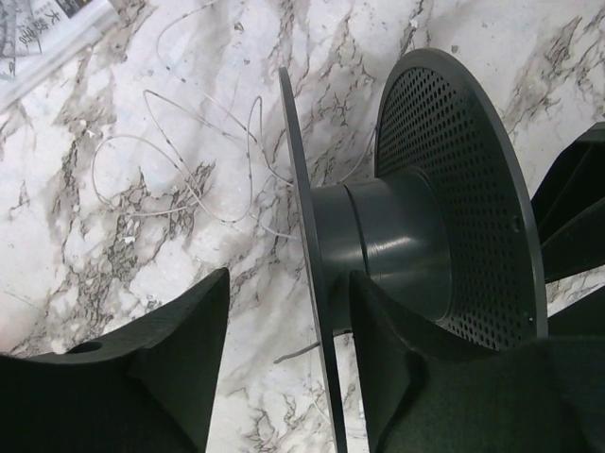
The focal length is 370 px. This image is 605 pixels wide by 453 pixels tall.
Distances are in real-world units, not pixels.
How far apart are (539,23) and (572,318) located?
0.818 feet

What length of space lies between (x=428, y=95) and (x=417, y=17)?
0.17 meters

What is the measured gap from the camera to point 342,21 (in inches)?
11.01

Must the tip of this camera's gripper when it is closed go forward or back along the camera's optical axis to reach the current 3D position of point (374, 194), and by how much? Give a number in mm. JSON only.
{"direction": "forward", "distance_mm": 22}

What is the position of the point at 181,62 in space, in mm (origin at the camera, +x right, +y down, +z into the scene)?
(-94, -128, 279)

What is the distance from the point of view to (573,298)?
1.063 feet

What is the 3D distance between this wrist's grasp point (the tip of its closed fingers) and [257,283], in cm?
16.4

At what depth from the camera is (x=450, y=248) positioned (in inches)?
6.26

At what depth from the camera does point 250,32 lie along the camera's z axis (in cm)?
27.8

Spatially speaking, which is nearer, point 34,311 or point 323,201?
point 323,201

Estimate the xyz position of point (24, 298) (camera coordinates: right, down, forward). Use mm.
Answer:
(-231, 56, 300)

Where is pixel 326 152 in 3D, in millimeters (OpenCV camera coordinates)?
(17, -62, 294)

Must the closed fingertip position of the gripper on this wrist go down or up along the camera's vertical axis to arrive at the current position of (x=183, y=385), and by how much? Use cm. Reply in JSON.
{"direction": "down", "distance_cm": 1.7}

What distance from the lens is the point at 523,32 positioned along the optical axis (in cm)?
28.7

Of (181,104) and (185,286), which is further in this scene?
(185,286)

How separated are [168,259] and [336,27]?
224 mm

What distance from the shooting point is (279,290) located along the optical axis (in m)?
0.31

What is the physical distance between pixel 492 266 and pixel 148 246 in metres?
0.26

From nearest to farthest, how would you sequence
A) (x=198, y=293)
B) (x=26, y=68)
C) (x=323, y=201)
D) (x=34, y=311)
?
1. (x=198, y=293)
2. (x=323, y=201)
3. (x=26, y=68)
4. (x=34, y=311)

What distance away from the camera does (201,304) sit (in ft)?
0.34

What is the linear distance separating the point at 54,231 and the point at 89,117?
0.313 ft

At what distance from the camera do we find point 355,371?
32.5 centimetres

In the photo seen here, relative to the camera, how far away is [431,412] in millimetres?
56

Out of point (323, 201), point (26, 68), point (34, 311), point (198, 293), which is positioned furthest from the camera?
point (34, 311)

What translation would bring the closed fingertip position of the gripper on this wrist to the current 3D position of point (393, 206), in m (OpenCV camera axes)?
(0.046, -0.030, 0.017)

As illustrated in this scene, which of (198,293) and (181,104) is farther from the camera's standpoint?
(181,104)

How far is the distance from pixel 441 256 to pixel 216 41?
0.23m
